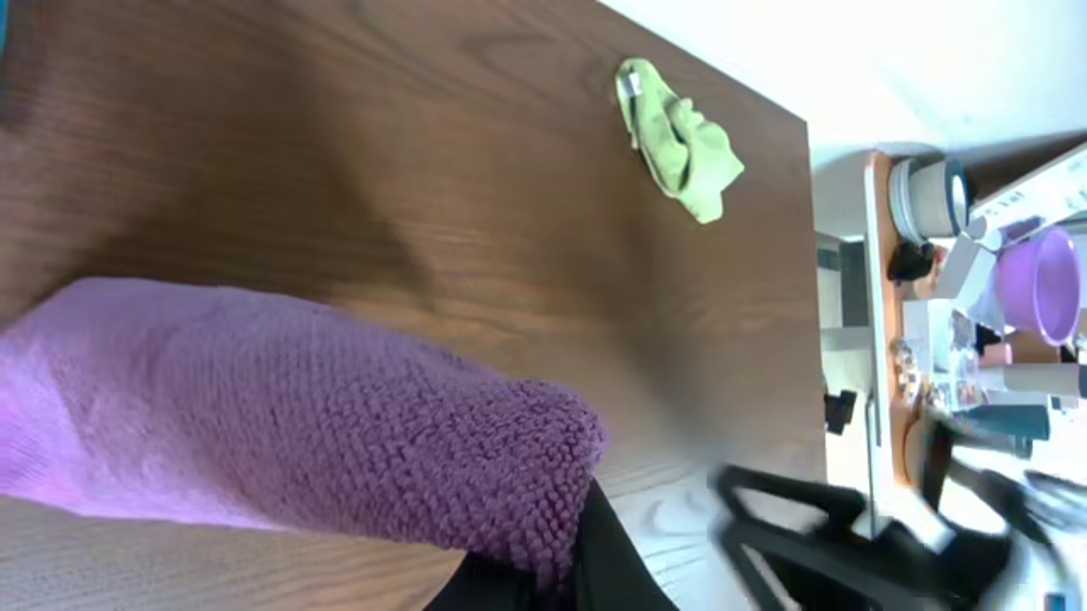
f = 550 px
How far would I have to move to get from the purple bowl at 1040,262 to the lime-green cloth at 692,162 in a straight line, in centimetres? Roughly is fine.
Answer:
139 cm
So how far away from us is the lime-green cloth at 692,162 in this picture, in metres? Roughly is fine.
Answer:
0.60 m
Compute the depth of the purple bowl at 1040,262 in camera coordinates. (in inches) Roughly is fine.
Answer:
56 in
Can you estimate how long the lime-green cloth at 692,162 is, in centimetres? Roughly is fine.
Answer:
17 cm
